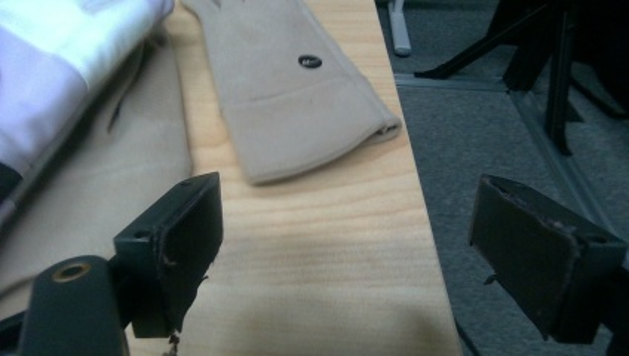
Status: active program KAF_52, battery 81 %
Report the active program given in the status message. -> KAF_52
Camera-to-surface at [379, 36] range? In m, please. Digits only. -> 0.259
Relative to the camera, is the tan glove near [297, 95] nearer than the surface at [423, 252]? Write 1 for yes and 0 for no. -> 0
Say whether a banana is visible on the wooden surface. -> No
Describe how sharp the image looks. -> Soft and slightly blurry
Which has the larger depth value, the surface at [195, 110] or the surface at [244, 251]? -> surface at [195, 110]
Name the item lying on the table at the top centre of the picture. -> A tan glove
